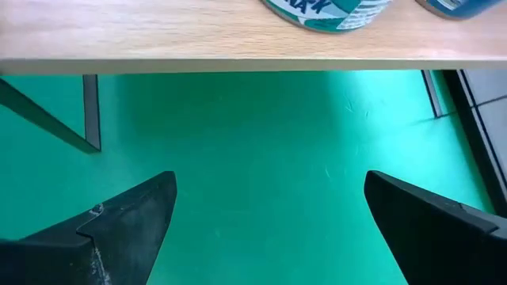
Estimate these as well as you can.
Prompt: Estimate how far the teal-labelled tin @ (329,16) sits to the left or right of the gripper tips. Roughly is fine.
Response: right by 2cm

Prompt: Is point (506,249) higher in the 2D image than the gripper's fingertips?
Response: no

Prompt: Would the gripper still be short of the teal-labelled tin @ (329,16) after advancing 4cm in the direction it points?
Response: no

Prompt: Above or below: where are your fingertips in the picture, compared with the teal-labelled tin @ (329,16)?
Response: below

